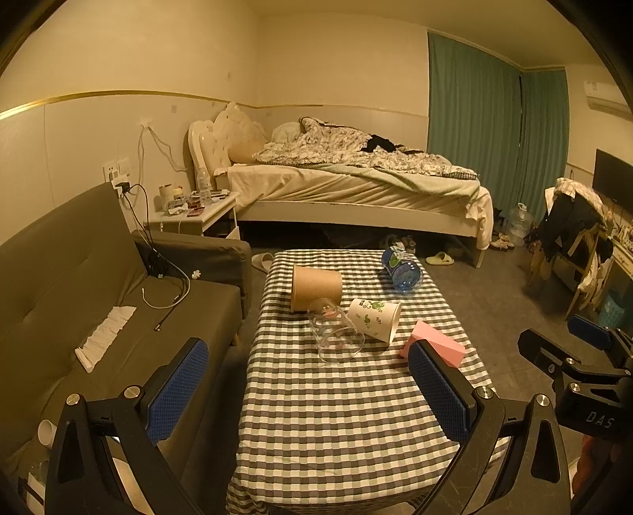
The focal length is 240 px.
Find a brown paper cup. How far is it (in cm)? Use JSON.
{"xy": [315, 287], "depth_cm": 41.9}
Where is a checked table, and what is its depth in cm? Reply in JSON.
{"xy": [340, 420], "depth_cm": 27.7}
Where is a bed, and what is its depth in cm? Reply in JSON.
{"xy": [355, 190], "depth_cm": 143.7}
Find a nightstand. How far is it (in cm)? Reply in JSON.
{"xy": [198, 218], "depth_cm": 104.3}
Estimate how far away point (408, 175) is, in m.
1.36
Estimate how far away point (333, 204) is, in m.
1.48
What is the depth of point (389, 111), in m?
2.32
